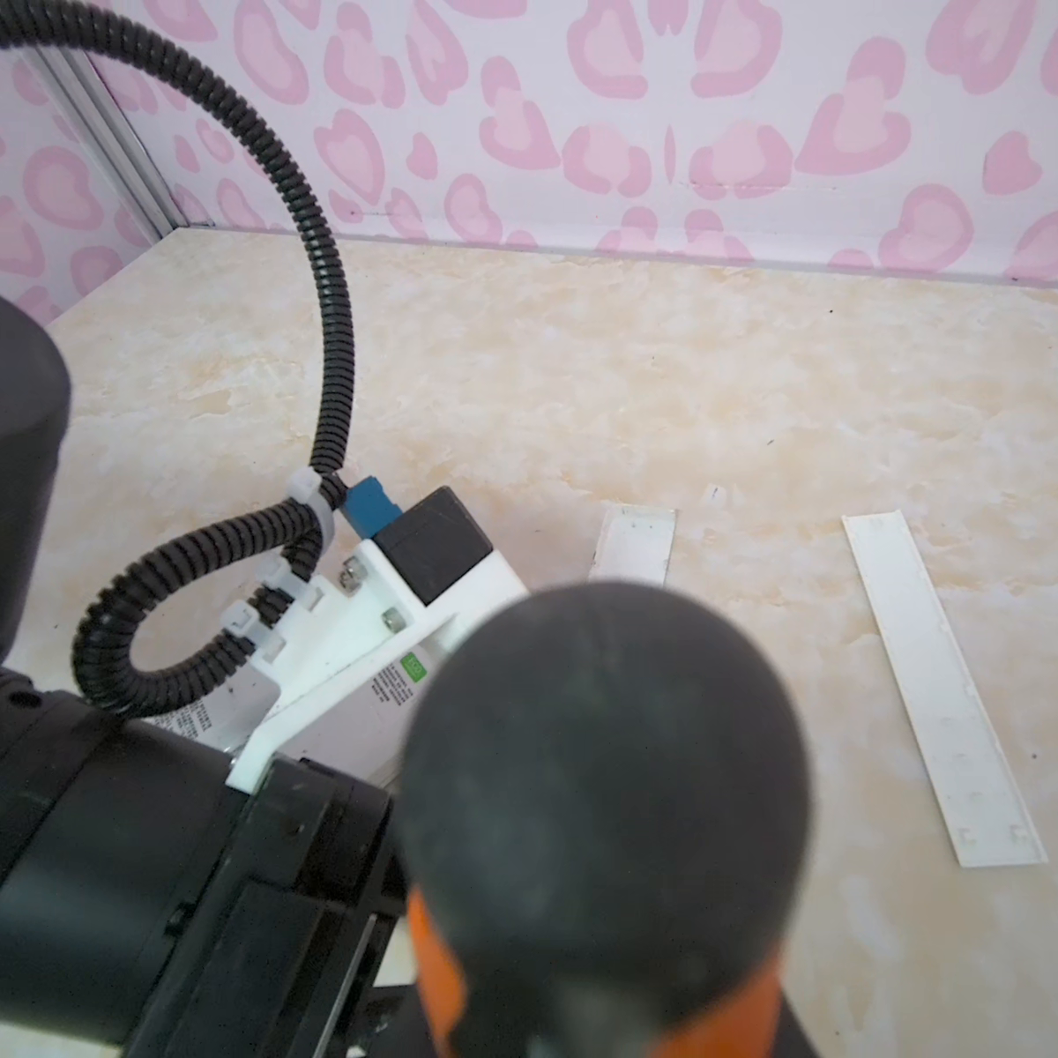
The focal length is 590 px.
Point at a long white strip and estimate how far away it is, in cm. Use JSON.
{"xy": [994, 839], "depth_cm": 21.4}
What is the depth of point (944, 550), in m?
0.287
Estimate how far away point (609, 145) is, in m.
0.464
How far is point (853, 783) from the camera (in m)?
0.232
